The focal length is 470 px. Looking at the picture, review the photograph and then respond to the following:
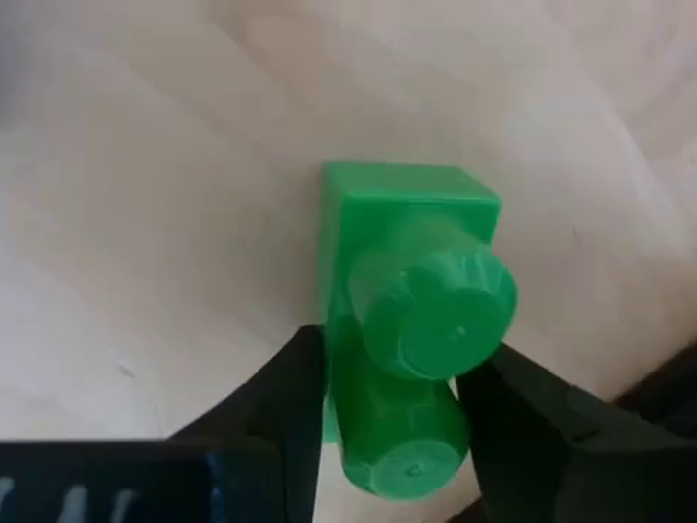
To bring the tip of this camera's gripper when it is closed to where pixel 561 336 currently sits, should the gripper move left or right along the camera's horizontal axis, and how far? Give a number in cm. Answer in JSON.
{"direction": "right", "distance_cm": 5.4}

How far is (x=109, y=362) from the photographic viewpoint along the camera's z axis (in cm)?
11.8

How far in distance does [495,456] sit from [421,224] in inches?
1.64

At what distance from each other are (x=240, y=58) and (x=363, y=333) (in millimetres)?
57

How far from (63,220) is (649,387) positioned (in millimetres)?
174

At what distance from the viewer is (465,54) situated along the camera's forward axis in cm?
9.4

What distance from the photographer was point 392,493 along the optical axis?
0.286ft

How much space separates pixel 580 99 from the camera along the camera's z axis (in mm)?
103

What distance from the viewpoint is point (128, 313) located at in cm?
11.2

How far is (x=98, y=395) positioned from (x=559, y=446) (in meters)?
0.114

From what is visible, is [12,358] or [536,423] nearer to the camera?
[536,423]

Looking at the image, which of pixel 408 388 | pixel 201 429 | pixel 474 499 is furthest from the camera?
pixel 474 499

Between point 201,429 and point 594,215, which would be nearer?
point 201,429

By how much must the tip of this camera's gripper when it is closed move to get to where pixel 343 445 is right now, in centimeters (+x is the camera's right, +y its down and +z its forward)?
(-1.0, 1.6, -2.1)

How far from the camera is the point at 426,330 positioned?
7.2 centimetres

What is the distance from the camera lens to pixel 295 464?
0.070 meters

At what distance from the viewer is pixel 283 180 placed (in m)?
0.102

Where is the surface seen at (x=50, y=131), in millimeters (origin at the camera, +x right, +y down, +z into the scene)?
(-58, -25, 89)

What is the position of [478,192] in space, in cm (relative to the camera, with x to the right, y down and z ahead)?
(2.4, -1.3, 8.9)

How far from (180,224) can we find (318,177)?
0.032 metres

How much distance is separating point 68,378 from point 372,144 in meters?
0.097

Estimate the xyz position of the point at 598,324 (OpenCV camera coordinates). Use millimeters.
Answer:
(74, 19, 138)

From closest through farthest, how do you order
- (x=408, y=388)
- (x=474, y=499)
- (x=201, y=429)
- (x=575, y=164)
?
(x=201, y=429), (x=408, y=388), (x=575, y=164), (x=474, y=499)

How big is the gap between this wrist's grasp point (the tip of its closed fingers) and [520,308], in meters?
0.045

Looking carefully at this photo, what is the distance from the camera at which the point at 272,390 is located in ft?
0.233

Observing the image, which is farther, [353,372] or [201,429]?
[353,372]

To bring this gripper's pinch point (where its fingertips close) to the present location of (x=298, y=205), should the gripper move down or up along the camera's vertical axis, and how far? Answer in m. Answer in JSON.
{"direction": "up", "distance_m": 0.031}
